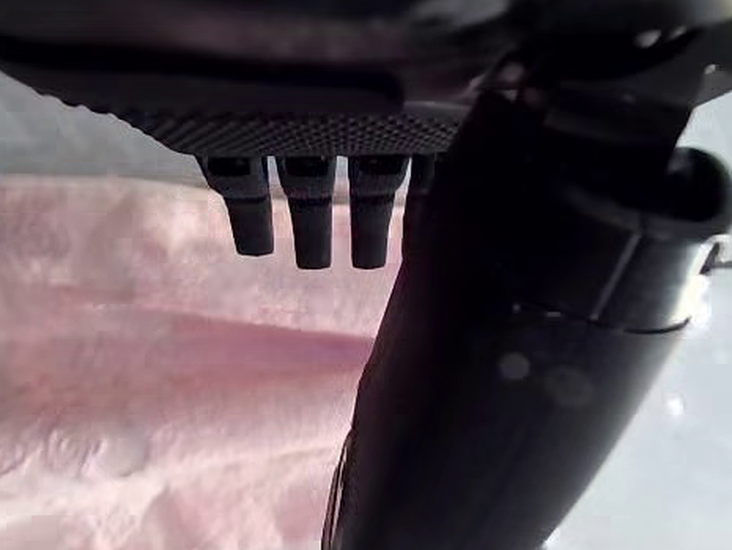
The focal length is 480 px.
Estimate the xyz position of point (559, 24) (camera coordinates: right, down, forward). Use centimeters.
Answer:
(1.9, -2.4, 4.8)

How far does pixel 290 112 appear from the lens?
66mm

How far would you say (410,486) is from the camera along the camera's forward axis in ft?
0.191

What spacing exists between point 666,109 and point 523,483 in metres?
0.043

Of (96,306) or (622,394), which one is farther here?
(96,306)

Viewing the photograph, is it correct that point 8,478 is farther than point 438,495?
Yes

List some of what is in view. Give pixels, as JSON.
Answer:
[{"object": "towel", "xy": [140, 416]}]

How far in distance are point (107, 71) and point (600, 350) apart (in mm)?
61

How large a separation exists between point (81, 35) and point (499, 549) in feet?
0.253

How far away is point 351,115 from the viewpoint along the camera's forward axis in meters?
0.067

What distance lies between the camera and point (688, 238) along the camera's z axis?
4.2 cm

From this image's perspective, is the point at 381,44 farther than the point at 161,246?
No

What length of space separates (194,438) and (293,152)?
0.197m

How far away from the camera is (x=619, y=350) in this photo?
0.047 meters

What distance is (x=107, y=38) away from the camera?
52 millimetres

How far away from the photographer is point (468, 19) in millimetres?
48

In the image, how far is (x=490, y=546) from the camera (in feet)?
0.198

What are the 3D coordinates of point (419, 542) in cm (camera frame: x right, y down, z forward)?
(0.7, 3.6, 6.1)
